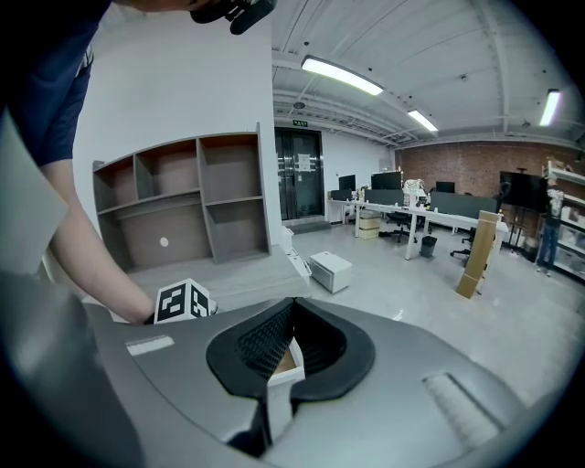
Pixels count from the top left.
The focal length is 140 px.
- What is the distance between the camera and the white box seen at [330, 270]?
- 124.6 cm
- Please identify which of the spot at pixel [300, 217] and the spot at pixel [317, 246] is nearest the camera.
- the spot at pixel [317, 246]
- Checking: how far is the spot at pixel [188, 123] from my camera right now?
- 45.8 cm
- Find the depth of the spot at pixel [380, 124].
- 264.3 cm
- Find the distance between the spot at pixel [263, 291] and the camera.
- 38.3 cm
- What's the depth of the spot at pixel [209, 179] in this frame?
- 56.8 cm
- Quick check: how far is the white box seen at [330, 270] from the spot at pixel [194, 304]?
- 121.9 cm
